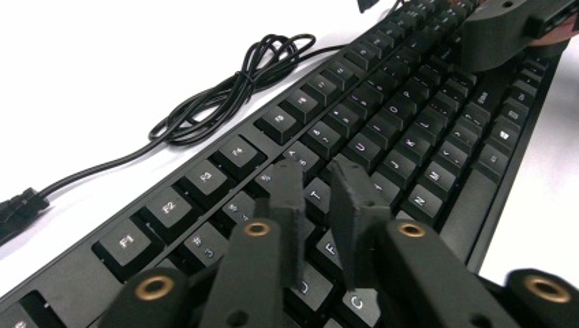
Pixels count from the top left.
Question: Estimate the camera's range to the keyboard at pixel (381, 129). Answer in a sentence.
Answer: In this image, the depth of the keyboard at pixel (381, 129) is roughly 0.160 metres.

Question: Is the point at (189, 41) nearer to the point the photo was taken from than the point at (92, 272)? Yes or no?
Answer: No.

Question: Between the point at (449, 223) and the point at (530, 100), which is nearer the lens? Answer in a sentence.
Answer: When the point at (530, 100) and the point at (449, 223) are compared by distance to the camera, the closer is the point at (449, 223).

